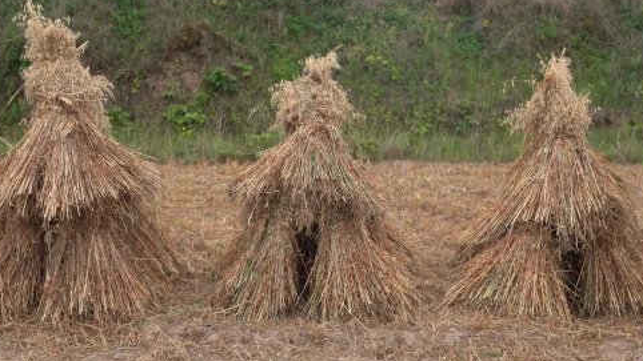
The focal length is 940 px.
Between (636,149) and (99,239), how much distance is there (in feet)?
33.0

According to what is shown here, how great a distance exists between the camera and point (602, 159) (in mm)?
8314

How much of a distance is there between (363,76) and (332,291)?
34.8 feet

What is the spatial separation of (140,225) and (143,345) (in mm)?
1361

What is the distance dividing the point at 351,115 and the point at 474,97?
9.29m

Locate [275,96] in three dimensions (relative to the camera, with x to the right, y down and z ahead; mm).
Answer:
(-408, -745, 8277)

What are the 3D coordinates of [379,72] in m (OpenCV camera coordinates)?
(1.10, -2.06, 17.84)

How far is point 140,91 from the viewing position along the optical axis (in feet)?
56.9

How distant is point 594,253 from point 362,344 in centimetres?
219

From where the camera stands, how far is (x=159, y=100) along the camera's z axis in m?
17.1

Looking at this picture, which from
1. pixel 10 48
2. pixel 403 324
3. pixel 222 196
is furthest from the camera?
pixel 10 48

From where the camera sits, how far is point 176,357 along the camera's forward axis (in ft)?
22.9

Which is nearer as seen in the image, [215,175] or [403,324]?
[403,324]

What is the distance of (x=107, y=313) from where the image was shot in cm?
747

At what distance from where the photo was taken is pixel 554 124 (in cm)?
807

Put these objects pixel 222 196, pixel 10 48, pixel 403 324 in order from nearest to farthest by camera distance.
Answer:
1. pixel 403 324
2. pixel 222 196
3. pixel 10 48

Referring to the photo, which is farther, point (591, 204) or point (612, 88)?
point (612, 88)

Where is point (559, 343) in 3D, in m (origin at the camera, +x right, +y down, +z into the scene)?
(1.86, 1.27, 7.40)

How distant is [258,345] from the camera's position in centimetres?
720

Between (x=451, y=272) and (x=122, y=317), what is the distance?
3.23 m

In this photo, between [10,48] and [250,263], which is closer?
[250,263]

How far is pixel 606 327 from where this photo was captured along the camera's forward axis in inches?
306

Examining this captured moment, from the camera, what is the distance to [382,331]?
295 inches
